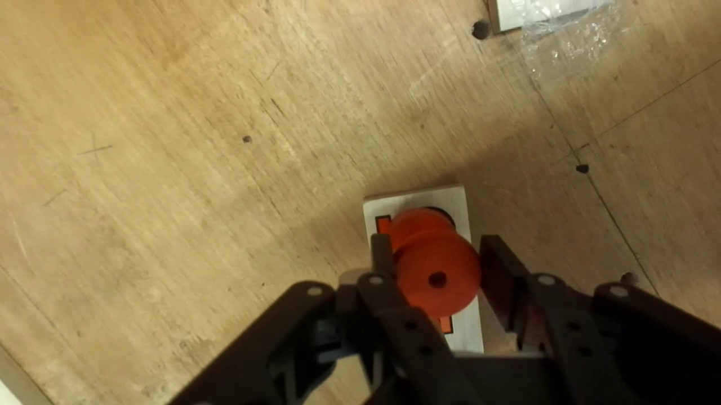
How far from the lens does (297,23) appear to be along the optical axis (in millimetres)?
210

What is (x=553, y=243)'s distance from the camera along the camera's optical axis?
8.96 inches

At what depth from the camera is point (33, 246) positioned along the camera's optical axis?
238 mm

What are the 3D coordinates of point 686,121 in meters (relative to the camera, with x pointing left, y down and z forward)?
(-0.167, -0.043, 0.212)

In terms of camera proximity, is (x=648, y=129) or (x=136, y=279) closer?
(x=648, y=129)

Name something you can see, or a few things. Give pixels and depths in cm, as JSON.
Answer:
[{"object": "held block", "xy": [439, 276], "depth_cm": 16.7}]

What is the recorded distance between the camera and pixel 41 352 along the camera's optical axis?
251 mm

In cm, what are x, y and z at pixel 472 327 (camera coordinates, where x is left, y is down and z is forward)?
(-6.1, 6.8, 23.1)

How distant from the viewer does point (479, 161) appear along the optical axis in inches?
8.67

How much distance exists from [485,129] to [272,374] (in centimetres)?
17.0

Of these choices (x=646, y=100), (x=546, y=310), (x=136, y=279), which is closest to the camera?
(x=546, y=310)

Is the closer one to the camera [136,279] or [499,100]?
[499,100]

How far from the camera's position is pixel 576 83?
0.211m

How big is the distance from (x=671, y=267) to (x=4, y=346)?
0.392 m

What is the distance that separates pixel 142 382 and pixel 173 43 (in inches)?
7.86

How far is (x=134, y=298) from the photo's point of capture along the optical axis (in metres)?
0.242

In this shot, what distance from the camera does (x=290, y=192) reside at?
22.7cm

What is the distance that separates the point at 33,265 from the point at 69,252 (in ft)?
0.079
